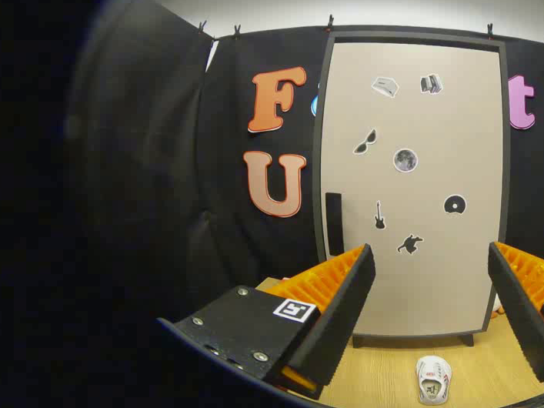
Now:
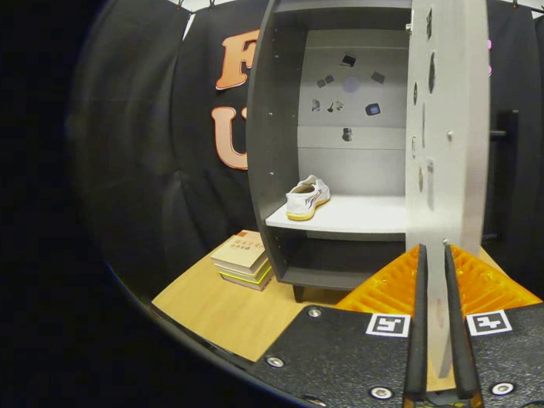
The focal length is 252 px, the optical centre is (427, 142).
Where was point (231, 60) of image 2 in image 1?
[263, 100]
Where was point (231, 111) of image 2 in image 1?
[266, 156]
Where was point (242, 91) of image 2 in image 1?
[279, 136]
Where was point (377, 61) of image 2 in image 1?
hidden
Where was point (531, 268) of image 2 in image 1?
out of view
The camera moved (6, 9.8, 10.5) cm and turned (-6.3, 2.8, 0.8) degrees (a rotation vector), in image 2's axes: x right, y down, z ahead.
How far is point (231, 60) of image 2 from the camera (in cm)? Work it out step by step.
Same point in image 1: (263, 100)
Lens distortion: too large to triangulate
Depth by eye ~ 79.3 cm
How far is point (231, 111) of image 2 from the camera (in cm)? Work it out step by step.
Same point in image 1: (266, 156)
Lens distortion: too large to triangulate
Depth by eye ~ 79.1 cm
